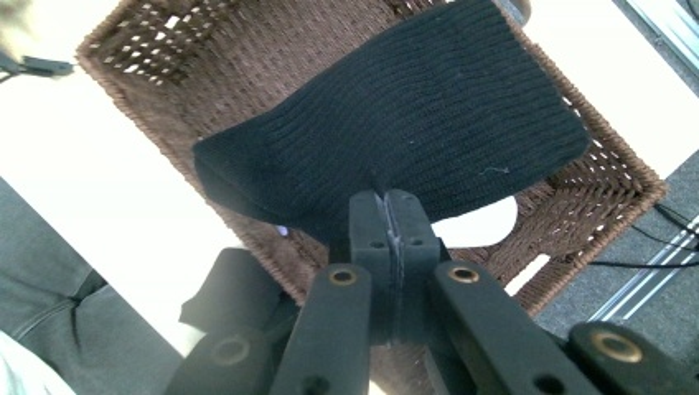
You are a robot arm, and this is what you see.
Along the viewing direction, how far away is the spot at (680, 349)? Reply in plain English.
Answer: The spot at (680, 349) sits 1111 mm from the camera.
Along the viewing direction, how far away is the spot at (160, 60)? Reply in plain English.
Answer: The spot at (160, 60) sits 336 mm from the camera.
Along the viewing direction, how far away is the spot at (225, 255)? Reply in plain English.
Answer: The spot at (225, 255) sits 390 mm from the camera.
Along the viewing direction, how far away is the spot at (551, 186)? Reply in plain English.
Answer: The spot at (551, 186) sits 377 mm from the camera.
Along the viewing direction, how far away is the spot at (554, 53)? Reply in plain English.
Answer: The spot at (554, 53) sits 368 mm from the camera.
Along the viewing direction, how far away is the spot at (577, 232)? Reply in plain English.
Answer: The spot at (577, 232) sits 293 mm from the camera.
